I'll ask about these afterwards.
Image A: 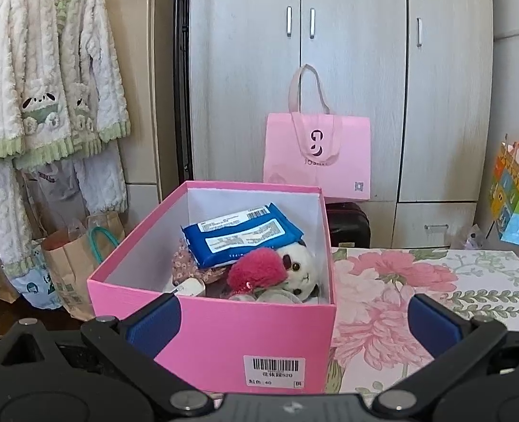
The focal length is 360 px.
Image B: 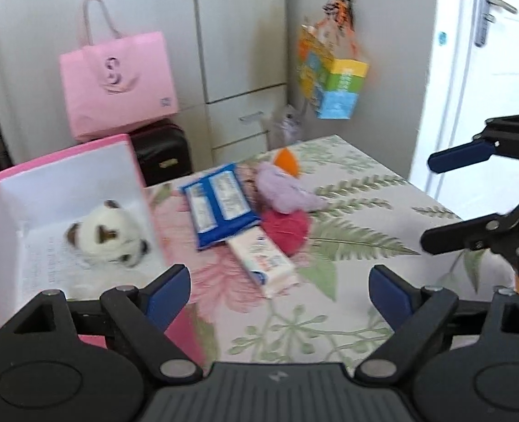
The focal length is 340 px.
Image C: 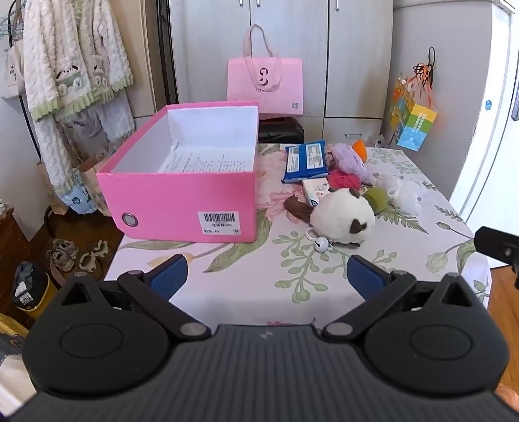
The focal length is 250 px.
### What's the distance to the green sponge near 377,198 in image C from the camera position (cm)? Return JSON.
{"estimate_cm": 35.2}

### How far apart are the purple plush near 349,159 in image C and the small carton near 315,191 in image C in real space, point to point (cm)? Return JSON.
{"estimate_cm": 7.6}

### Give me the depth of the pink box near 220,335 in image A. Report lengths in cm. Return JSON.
{"estimate_cm": 26.4}

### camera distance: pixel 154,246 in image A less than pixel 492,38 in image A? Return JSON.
{"estimate": true}

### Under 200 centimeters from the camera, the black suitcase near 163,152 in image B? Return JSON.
{"estimate": true}

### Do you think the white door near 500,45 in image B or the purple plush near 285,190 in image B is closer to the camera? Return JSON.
{"estimate": "purple plush"}

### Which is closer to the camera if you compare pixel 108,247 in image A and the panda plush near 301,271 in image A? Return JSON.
{"estimate": "panda plush near 301,271 in image A"}

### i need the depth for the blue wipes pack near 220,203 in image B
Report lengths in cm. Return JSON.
{"estimate_cm": 43.4}

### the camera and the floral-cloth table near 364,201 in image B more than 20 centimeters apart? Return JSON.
{"estimate": true}

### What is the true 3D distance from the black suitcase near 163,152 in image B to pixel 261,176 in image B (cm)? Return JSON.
{"estimate_cm": 60.6}

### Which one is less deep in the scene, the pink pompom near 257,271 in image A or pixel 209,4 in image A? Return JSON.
{"estimate": "pink pompom near 257,271 in image A"}

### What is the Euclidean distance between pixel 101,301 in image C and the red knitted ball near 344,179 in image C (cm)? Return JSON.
{"estimate_cm": 37.8}

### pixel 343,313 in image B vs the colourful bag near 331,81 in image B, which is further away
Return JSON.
{"estimate": "colourful bag near 331,81 in image B"}

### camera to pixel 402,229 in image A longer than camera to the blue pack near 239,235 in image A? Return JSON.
{"estimate": true}

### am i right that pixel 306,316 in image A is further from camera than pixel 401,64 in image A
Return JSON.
{"estimate": false}

